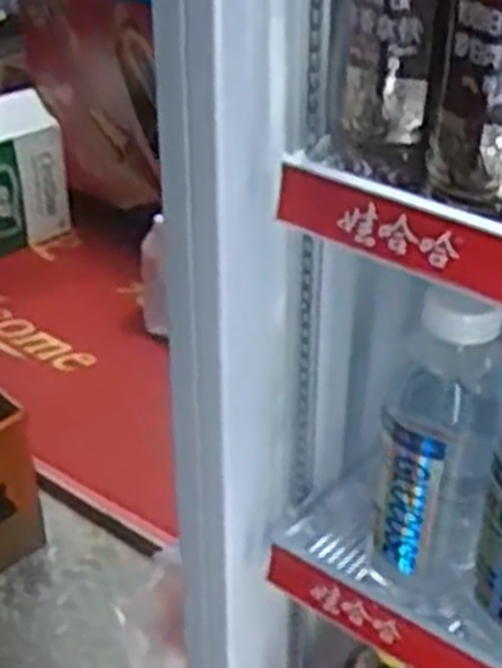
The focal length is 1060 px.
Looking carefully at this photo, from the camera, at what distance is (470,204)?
1.586 feet

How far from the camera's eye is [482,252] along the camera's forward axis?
48.3cm

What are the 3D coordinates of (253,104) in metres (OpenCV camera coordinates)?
(0.001, -0.117, 0.554)

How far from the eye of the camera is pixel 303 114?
57.6 centimetres

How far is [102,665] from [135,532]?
0.411 metres

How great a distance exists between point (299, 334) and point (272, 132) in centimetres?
14.5

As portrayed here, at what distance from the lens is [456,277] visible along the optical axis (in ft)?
1.630

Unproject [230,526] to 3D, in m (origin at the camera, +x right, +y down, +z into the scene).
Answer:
(-0.014, 0.132, 0.723)

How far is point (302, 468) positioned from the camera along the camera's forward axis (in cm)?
72.5

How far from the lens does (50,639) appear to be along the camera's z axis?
217.3 centimetres

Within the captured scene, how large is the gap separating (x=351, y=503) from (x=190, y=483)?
0.115 m

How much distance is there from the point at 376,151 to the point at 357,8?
0.067 m

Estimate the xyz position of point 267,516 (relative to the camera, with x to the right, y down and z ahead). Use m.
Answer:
(0.011, 0.124, 0.714)

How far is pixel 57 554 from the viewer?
2.414 meters

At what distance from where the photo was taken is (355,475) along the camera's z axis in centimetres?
76.0

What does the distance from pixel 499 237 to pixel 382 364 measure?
274mm

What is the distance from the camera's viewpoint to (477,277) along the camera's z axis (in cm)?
48.8
